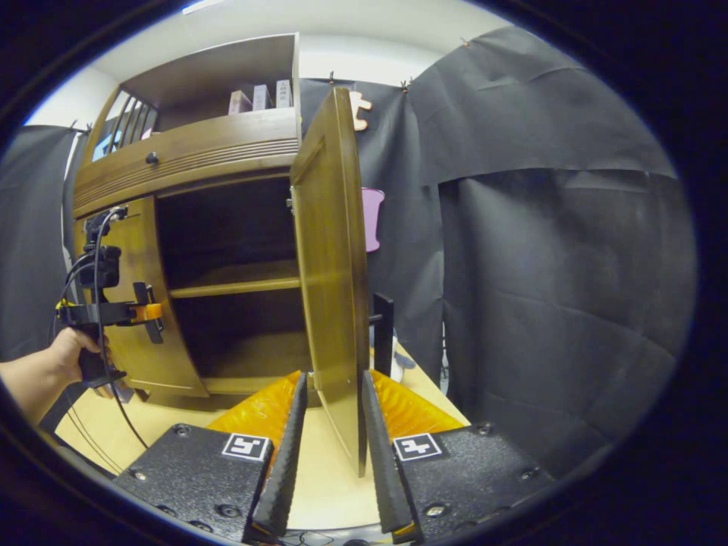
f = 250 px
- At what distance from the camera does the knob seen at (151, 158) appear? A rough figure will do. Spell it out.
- Twenty-six centimetres
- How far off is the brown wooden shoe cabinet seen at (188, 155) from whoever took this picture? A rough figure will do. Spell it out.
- Thirty centimetres
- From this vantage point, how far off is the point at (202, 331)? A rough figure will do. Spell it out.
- Sixty-nine centimetres
